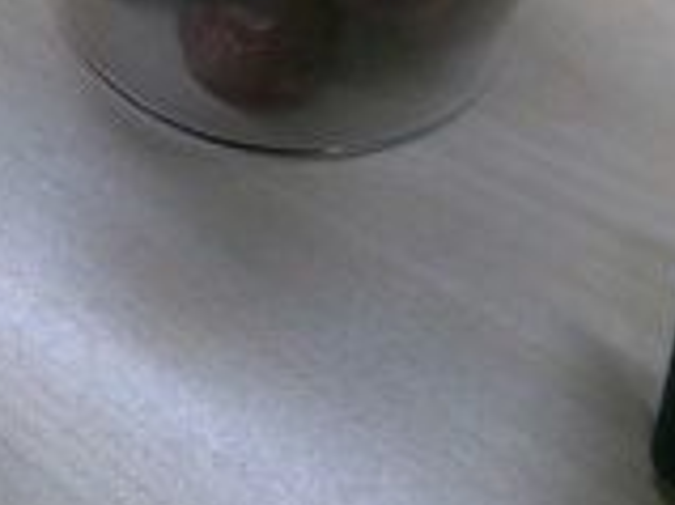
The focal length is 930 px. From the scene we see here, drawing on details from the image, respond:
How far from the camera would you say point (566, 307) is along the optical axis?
0.113 m

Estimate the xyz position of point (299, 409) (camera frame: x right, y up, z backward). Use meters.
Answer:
(-0.004, -0.017, -0.101)

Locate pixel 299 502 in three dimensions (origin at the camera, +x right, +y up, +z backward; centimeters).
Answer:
(-0.4, -2.6, -9.6)

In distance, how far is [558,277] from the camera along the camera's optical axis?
0.114m

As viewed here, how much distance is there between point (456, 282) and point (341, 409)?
0.069 ft

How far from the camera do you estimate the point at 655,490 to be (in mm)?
105

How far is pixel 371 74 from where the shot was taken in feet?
0.342

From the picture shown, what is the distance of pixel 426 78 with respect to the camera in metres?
0.109

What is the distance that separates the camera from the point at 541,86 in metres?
0.126

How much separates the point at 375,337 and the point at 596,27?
0.056m

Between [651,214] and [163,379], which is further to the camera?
[651,214]

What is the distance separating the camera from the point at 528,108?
0.408 ft

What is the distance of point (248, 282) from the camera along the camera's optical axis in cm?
10.6

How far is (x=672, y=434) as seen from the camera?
9.6 cm

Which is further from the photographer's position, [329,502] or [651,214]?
[651,214]

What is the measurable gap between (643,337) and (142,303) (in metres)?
0.056

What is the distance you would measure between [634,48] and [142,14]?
0.067 metres

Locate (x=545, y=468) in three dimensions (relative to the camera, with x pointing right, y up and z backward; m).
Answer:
(0.021, -0.022, -0.104)

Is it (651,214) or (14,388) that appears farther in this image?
(651,214)

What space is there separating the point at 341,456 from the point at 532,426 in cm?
2.1
